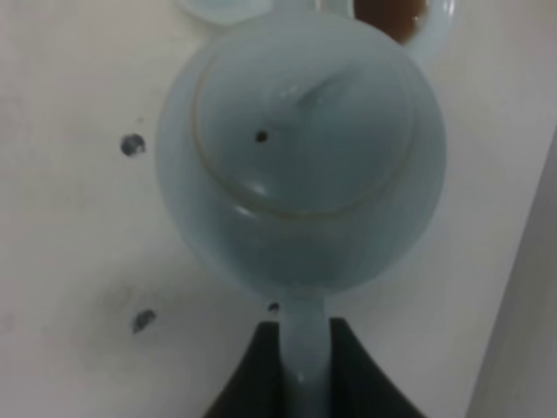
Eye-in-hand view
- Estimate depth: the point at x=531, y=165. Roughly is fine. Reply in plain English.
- Depth: 35 cm.
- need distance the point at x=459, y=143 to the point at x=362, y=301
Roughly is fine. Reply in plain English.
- Roughly 11 cm.
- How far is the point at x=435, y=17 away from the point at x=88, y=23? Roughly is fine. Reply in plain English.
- ~17 cm
